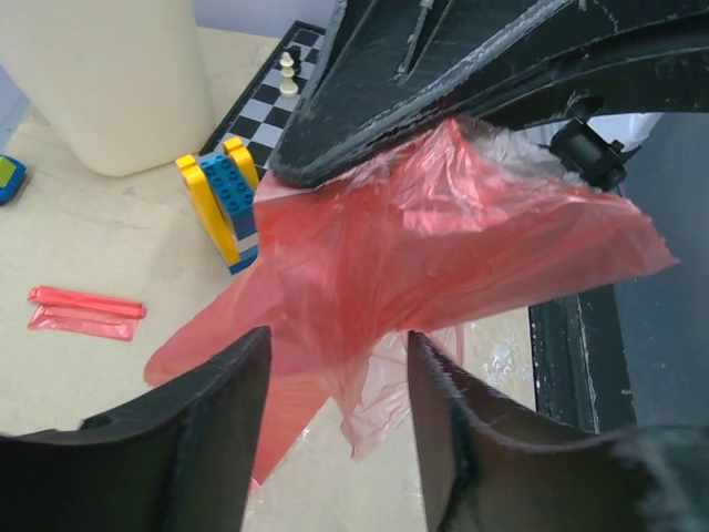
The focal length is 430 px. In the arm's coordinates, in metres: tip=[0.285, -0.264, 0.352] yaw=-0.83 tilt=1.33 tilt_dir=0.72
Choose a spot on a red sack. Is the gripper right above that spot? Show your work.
Red sack: at (461, 226)
Spot straight below the gripper: (337, 340)
Gap right in the image ~ 0.026 m
Gap up in the image ~ 0.005 m
Image right, in the arm's axes = (cos(yaw), sin(yaw)) = (cos(-0.83), sin(-0.83)) = (0.675, -0.738)
Image up, in the arm's axes = (-sin(yaw), cos(yaw)) = (0.738, 0.675)
Move = gap right * image right + gap up * image up = 0.026 * (0.675, -0.738) + 0.005 * (0.738, 0.675) = (0.021, -0.016) m
Target = tip + move = (0.285, -0.264) + (0.021, -0.016) = (0.306, -0.280) m
Distance to move = sqrt(0.021**2 + (-0.016)**2) = 0.026 m
Lined up (within 0.02 m)? 0.026 >= 0.02, so no
